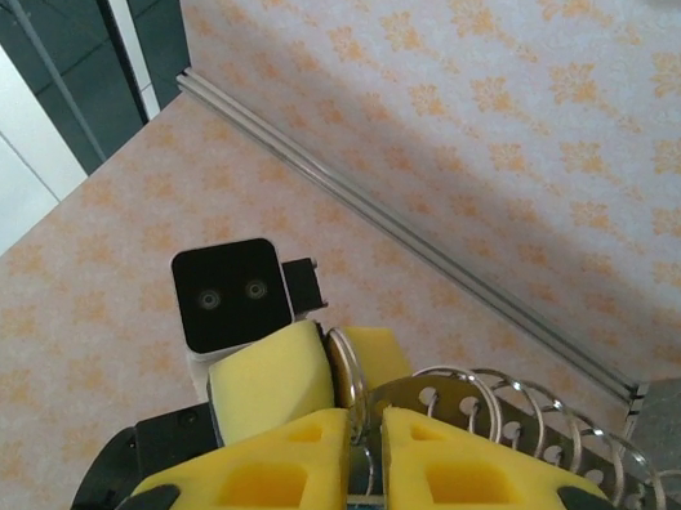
What's the depth of the spot at pixel x=54, y=343 in this frame? Depth: 0.745 m.
How far is it from the spot at pixel x=606, y=250 over to the spot at pixel x=301, y=90? Roughly 0.483 m.
From this vantage point, how far off is the spot at pixel x=476, y=148? About 0.624 m.
I need to know: is the spot at pixel x=631, y=313 over 0.32 m from the camera? (yes/no) yes
